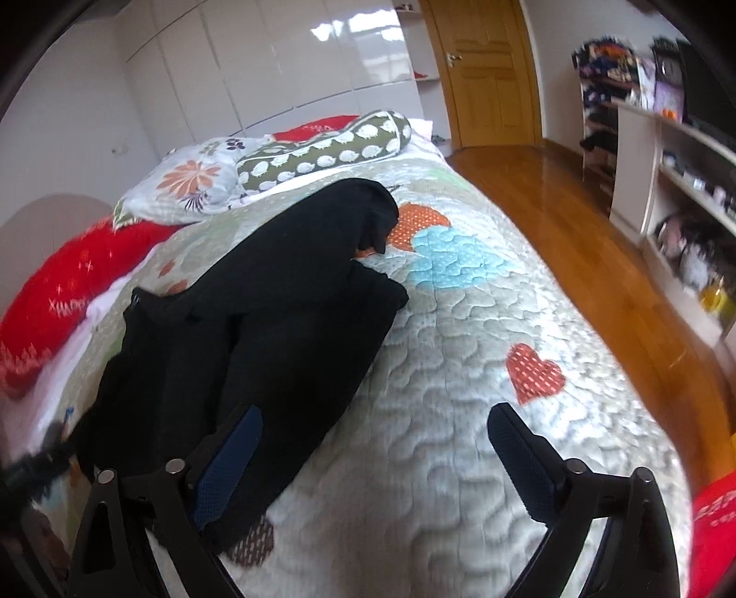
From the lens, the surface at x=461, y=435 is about 14 cm away.
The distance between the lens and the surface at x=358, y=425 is 15 cm.
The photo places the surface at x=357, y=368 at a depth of 17 cm.
